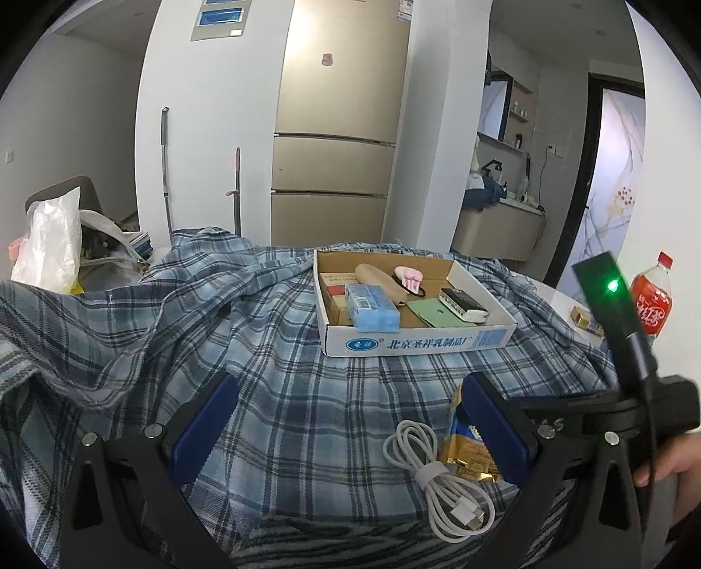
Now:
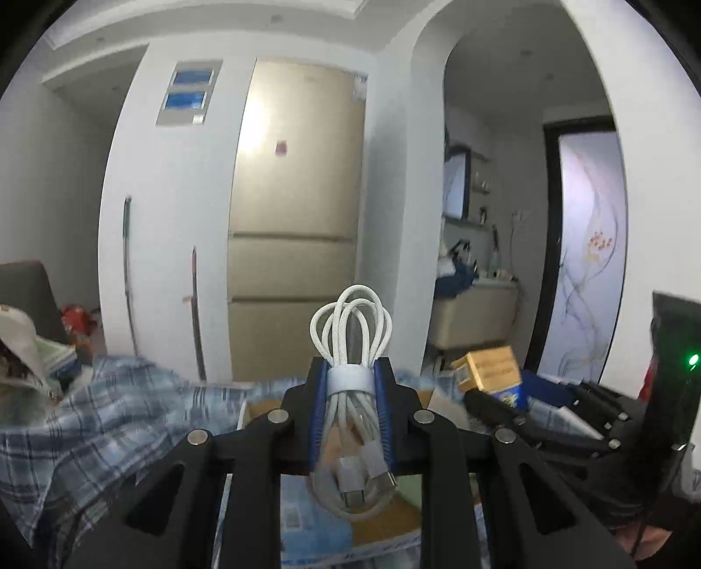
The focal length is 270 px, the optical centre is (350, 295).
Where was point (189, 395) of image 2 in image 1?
[261, 253]
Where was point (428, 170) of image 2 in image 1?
[468, 91]
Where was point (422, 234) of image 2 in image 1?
[457, 148]
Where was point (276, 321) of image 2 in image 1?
[315, 212]
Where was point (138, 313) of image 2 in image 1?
[176, 212]
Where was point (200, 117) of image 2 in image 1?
[238, 31]
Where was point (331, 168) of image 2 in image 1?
[375, 79]
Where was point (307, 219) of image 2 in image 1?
[350, 122]
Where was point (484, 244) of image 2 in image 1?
[516, 168]
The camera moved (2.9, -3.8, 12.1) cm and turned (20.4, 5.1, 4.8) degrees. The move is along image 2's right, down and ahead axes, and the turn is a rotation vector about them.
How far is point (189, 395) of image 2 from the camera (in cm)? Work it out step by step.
Same point in image 1: (261, 253)
Lens distortion: too large to triangulate
Depth by eye ~ 30.1 cm
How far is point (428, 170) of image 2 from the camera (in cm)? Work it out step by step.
Same point in image 1: (468, 91)
Lens distortion: too large to triangulate
Depth by eye ~ 125.7 cm
